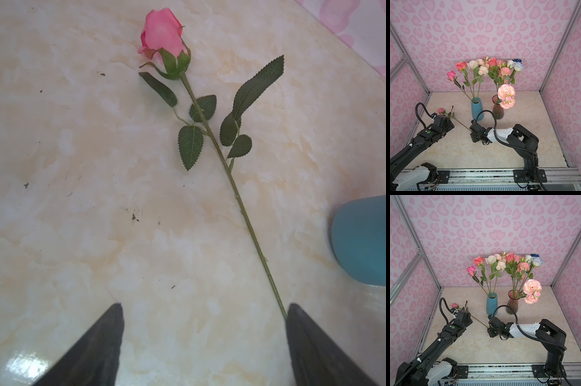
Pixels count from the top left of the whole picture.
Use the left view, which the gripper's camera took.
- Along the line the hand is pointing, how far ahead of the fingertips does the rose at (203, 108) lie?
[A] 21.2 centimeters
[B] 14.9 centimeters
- A
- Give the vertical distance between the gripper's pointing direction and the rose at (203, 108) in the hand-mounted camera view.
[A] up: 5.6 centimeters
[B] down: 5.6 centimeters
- A
